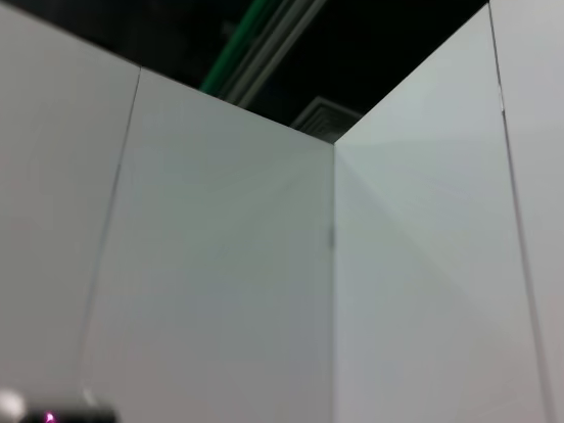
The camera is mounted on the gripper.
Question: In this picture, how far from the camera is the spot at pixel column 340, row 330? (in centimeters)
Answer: 94.9 centimeters

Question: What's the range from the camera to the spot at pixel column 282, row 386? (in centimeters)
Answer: 87.0 centimeters

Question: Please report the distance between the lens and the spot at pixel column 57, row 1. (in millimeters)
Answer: 2054 millimeters

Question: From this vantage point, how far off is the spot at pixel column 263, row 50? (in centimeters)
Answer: 171.6 centimeters

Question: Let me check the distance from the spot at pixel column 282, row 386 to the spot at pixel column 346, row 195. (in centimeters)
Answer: 33.1 centimeters

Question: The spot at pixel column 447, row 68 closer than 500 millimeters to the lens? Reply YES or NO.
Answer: NO

